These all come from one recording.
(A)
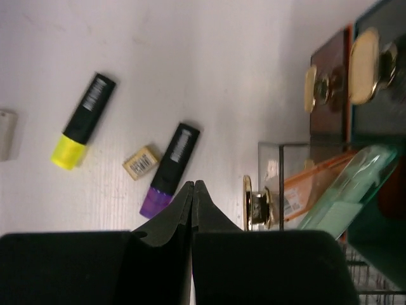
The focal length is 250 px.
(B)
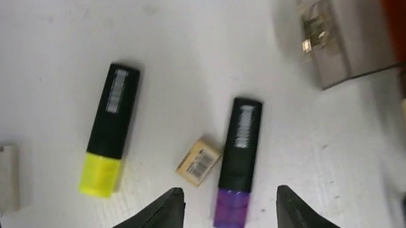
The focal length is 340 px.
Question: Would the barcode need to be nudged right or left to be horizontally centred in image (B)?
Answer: right

